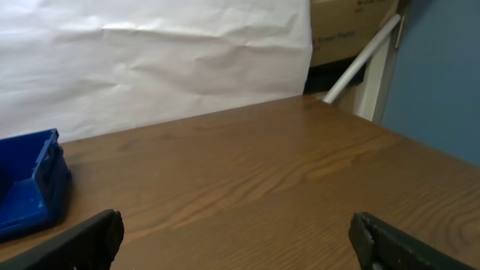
the blue tray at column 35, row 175 distance from lens	0.297 m
gripper lateral delta to the blue tray	0.251 m left
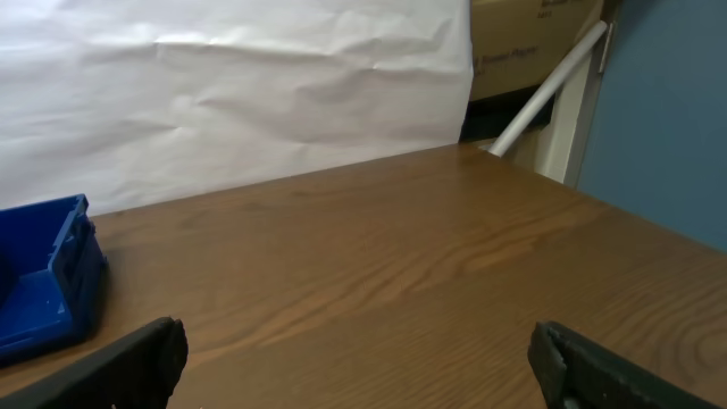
the blue tray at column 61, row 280 distance from lens	0.304 m
gripper lateral delta to the blue tray	0.250 m left
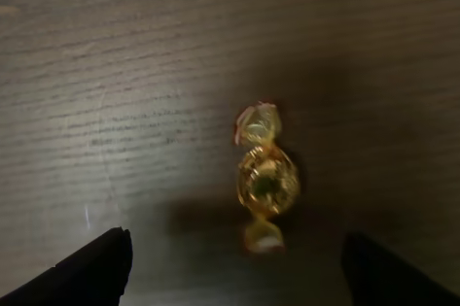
the gold-wrapped candy distance from lens	0.116 m
gripper lateral delta to the gold-wrapped candy	0.010 m right
